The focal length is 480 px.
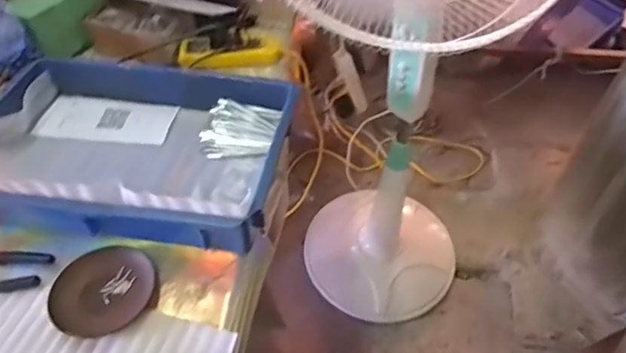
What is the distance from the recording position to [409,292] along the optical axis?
3.739ft

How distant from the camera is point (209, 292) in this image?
0.582 metres

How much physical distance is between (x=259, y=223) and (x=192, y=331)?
0.496 ft

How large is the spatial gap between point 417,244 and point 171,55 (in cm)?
73.9

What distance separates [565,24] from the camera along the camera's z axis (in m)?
1.718

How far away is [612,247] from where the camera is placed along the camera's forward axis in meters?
0.982

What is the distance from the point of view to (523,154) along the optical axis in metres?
1.487

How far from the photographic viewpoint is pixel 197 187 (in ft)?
2.213

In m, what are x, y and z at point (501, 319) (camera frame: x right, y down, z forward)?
(0.452, 0.340, 1.149)

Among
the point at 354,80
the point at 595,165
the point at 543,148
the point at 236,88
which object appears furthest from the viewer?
the point at 543,148

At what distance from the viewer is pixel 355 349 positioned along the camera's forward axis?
1075 millimetres

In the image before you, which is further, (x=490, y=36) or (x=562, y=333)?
(x=562, y=333)

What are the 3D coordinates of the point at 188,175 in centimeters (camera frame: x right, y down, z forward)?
(-18.1, -0.2, 69.6)

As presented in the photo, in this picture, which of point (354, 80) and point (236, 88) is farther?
point (354, 80)

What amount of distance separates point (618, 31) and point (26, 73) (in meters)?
1.888

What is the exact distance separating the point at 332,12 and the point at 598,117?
0.682m

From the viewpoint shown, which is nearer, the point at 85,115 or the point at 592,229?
the point at 85,115

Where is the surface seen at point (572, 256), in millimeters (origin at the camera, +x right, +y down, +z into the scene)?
(602, 184, 1106)

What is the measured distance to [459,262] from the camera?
4.038 feet

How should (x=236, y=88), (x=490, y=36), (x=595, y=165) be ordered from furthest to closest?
(x=595, y=165), (x=236, y=88), (x=490, y=36)

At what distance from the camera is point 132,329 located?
54.9cm

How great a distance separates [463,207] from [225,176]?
0.872 m

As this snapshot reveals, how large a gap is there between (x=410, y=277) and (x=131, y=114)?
0.734 m
